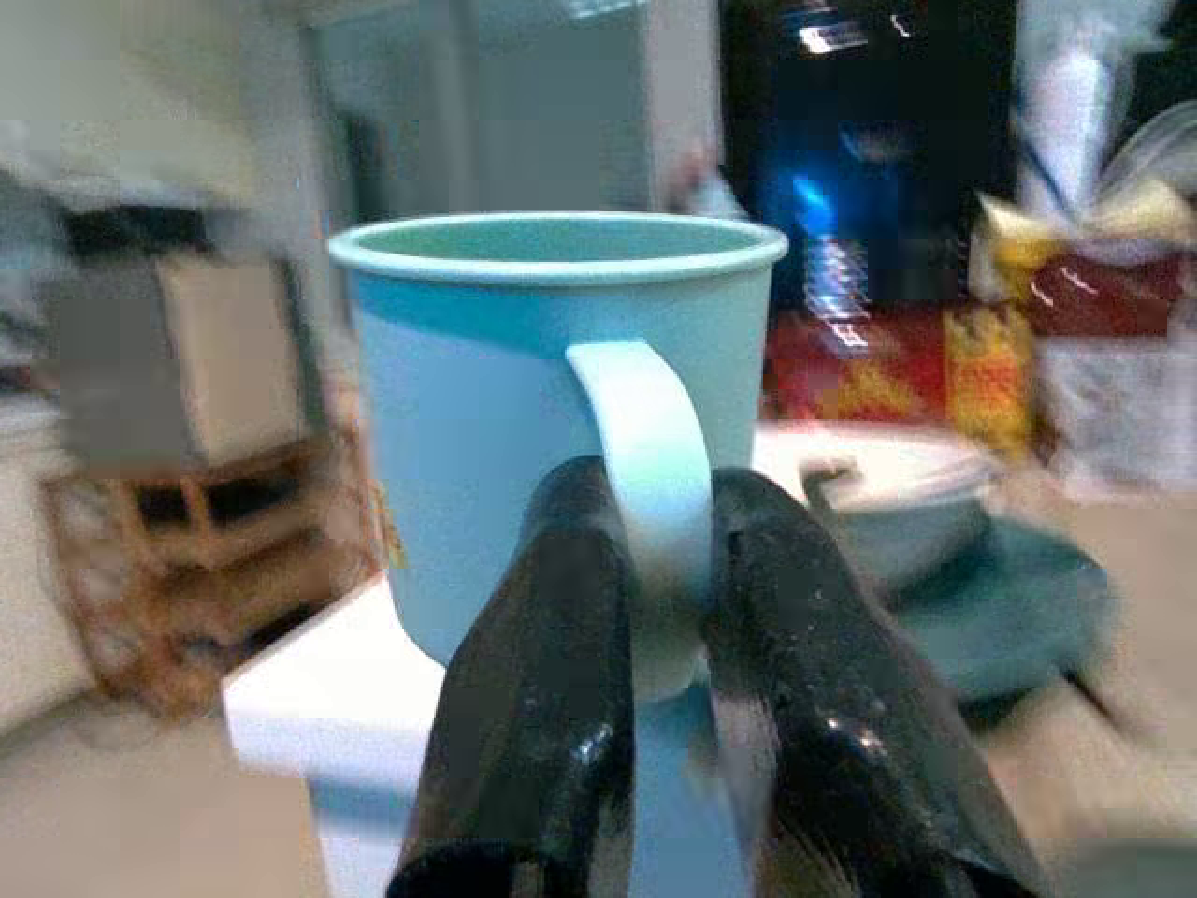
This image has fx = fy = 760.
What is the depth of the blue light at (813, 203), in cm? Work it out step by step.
True span ≈ 5.7 cm
Edges: (811, 180), (817, 234)
Span in pixels = √((817 - 811)² + (234 - 180)²) = 54 px
Depth = focal length × true span / span in pixels = 760 × 5.7 / 54 = 80.2 cm
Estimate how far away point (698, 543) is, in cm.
8.4
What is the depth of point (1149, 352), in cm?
49.7
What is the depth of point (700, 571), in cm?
8.5
